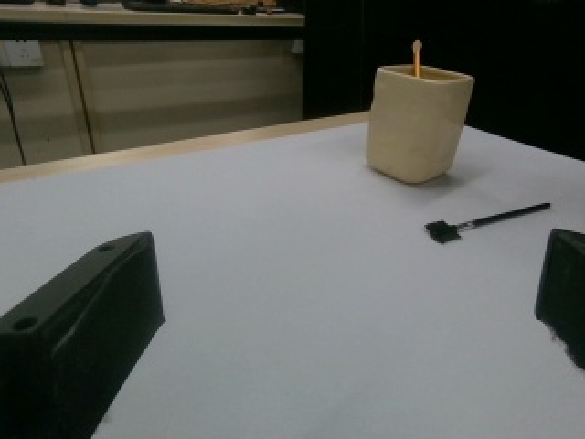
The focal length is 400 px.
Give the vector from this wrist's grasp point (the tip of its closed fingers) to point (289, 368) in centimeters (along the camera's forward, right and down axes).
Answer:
(9.8, -1.6, 7.2)

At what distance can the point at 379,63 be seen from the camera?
4.533 ft

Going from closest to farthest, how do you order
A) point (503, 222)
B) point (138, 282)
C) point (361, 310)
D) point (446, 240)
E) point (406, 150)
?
point (138, 282)
point (361, 310)
point (446, 240)
point (503, 222)
point (406, 150)

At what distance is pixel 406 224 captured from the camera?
35.3 cm

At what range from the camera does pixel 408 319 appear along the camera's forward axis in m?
0.25

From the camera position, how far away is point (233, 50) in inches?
64.24

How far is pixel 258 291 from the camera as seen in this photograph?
0.863 ft

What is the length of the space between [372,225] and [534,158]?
330 mm

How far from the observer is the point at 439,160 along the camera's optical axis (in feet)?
1.37

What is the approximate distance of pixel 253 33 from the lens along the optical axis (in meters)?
1.24

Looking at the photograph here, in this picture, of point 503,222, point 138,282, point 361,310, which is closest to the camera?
point 138,282

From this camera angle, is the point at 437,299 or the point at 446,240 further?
the point at 446,240

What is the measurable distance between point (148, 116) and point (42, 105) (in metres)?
0.35

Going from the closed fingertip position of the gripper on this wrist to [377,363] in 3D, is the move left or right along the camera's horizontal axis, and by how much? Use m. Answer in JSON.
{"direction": "right", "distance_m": 0.033}

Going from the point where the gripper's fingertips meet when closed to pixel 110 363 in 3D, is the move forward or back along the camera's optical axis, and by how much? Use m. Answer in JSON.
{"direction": "back", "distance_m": 0.041}

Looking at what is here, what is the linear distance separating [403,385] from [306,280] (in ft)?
0.32

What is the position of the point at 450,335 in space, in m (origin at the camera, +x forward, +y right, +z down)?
(0.236, 0.096, 0.070)

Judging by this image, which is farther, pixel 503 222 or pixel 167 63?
pixel 167 63

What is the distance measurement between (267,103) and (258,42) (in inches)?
10.43

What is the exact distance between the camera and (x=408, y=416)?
189mm

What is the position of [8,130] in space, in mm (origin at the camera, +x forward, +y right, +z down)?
(1275, -889, -278)

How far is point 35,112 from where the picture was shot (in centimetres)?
130.5

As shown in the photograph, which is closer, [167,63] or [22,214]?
[22,214]

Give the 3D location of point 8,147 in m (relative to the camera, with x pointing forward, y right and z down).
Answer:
(1.295, -0.902, -0.230)

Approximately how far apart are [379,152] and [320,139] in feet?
0.41

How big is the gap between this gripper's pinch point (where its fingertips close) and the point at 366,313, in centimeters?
15.0

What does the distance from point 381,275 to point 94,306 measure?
0.24 meters
